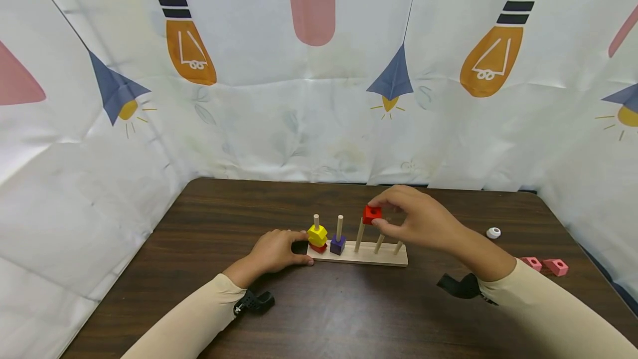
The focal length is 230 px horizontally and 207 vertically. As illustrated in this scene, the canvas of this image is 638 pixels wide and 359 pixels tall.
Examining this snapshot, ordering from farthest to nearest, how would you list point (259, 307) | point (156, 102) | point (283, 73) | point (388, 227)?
point (156, 102) → point (283, 73) → point (259, 307) → point (388, 227)

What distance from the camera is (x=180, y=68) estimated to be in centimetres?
45.3

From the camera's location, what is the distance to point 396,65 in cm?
40.5

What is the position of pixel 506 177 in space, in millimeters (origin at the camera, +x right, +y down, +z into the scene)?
(486, -6, 633)

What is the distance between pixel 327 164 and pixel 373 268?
12.53 inches

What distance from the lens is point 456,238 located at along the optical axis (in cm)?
30.2

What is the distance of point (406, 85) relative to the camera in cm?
46.2

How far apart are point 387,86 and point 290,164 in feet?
1.100

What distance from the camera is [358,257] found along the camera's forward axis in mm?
500

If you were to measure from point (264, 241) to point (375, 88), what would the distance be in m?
0.413

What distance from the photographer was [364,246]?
51.5cm

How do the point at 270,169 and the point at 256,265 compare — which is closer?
the point at 256,265

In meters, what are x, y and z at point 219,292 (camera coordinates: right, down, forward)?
(-0.174, 0.200, 0.368)

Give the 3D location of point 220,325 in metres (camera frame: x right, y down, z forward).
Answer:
(-0.171, 0.256, 0.366)

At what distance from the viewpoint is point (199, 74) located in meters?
0.452

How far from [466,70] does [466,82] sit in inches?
0.95

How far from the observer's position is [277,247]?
0.444 meters

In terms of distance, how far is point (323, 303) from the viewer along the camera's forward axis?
44.1cm

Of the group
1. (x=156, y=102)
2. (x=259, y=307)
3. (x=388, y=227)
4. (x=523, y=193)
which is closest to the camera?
(x=388, y=227)

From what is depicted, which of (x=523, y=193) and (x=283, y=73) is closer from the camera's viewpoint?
(x=283, y=73)

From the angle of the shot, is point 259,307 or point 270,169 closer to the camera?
point 259,307

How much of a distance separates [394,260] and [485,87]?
0.411 metres

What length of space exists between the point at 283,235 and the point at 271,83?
345mm
